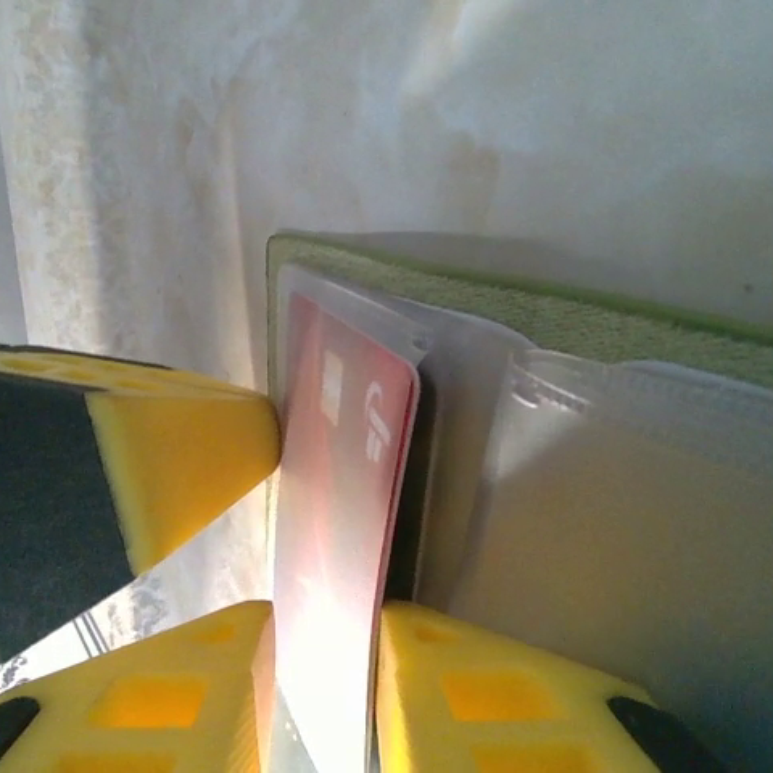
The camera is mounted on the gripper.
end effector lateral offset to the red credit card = 0.4 centimetres to the right
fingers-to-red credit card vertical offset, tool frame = 2.7 centimetres up
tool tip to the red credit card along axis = 2.5 centimetres
